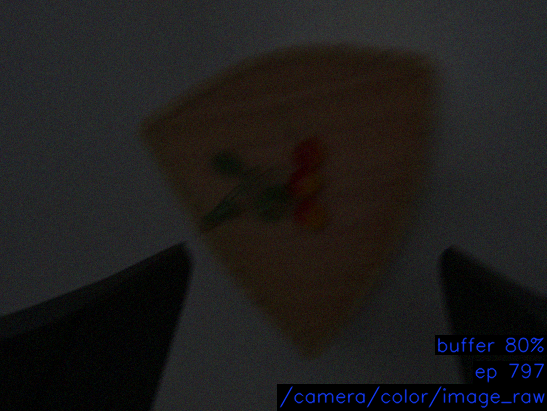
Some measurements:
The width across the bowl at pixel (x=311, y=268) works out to 21.6 cm.
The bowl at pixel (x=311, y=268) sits 34.8 cm from the camera.
